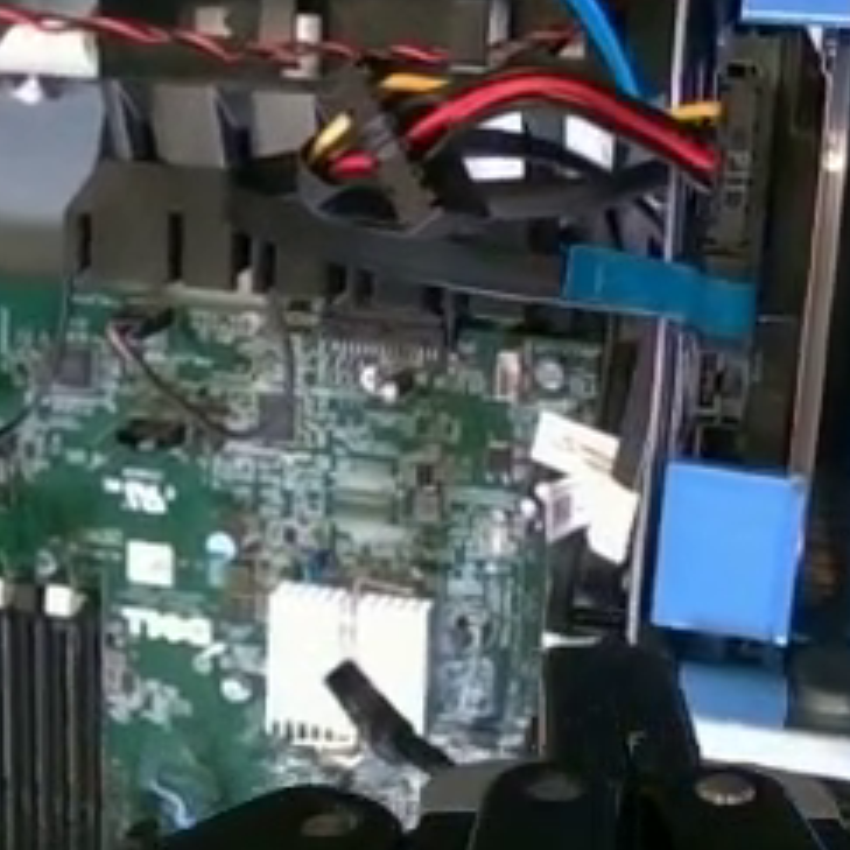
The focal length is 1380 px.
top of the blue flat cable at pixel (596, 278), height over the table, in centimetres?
~16.0 centimeters
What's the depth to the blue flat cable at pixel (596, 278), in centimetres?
~19.4 centimeters
